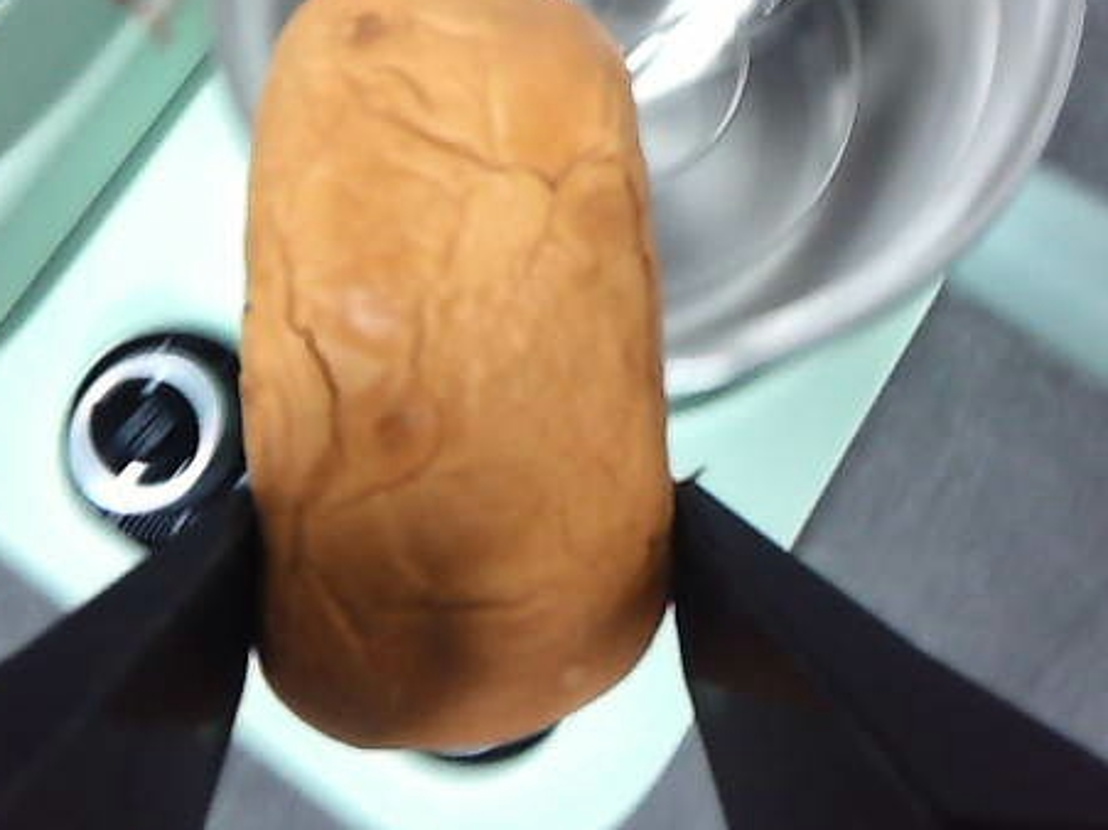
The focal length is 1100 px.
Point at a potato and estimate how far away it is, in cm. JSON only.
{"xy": [463, 347], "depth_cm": 10.5}
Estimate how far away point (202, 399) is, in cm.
24.6
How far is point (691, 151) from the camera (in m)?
0.251
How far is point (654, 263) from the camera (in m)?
0.116
